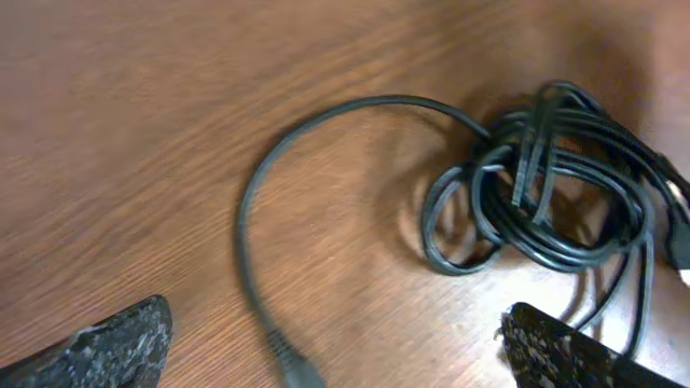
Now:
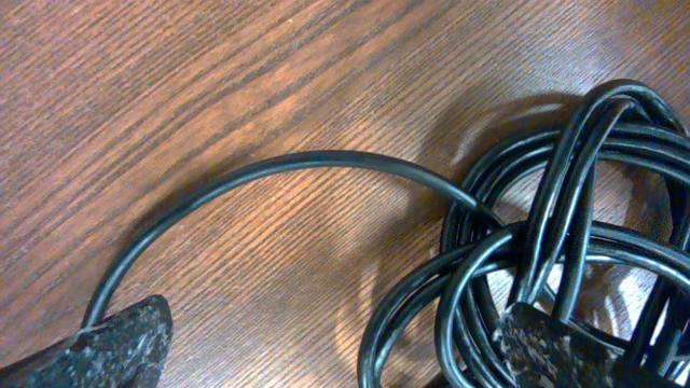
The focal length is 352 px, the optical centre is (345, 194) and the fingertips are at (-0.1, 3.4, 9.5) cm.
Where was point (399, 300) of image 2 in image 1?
[440, 183]
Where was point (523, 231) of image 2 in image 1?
[516, 146]
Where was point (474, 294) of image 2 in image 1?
[491, 188]
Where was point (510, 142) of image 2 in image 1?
[504, 114]
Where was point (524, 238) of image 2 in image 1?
[517, 148]
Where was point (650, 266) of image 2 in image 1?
[597, 177]
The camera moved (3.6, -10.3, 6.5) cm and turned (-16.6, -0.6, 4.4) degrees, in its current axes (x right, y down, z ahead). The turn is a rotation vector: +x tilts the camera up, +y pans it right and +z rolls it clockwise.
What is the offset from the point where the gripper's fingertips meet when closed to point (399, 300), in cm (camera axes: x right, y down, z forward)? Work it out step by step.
Match in image 1: (440, 183)
Lens distortion: small
Without the rotation = (440, 183) rotated by (16.6, 0.6, -4.4) degrees = (444, 69)
Disparity in y = 69 − 300 = -231 px
Pixels from centre = 69 − 194 = -125 px
Depth = (focal length × move down − pixels from centre × move ahead) / disparity = (352 × (-10.3) − (-125) × 6.5) / (-231) = (-3625.6 − (-812.5)) / (-231) = -2813.1 / (-231) = 12.2 cm
Right of the camera = (x − centre x) × depth / focal length = (399 − 345) × 12.2 / 352 = 1.9 cm
Down from the camera = (y − centre y) × depth / focal length = (300 − 194) × 12.2 / 352 = 3.7 cm
From the fingertips = (right, down, depth) − fingertips = (1.9, 3.7, 12.2) − (-0.1, 3.4, 9.5) = (2.0, 0.3, 2.7) cm
If I closed now, would that point be between the fingertips? no
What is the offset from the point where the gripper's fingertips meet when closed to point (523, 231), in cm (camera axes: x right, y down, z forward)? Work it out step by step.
Match in image 1: (516, 146)
Lens distortion: small
Without the rotation = (516, 146) rotated by (16.6, 0.6, -4.4) degrees = (528, 19)
Disparity in y = 19 − 231 = -212 px
Pixels from centre = 19 − 194 = -175 px
Depth = (focal length × move down − pixels from centre × move ahead) / disparity = (352 × (-10.3) − (-175) × 6.5) / (-212) = (-3625.6 − (-1137.5)) / (-212) = -2488.1 / (-212) = 11.7 cm
Right of the camera = (x − centre x) × depth / focal length = (523 − 345) × 11.7 / 352 = 5.9 cm
Down from the camera = (y − centre y) × depth / focal length = (231 − 194) × 11.7 / 352 = 1.2 cm
From the fingertips = (right, down, depth) − fingertips = (5.9, 1.2, 11.7) − (-0.1, 3.4, 9.5) = (6.0, -2.2, 2.2) cm
If I closed now, would that point be between the fingertips? no
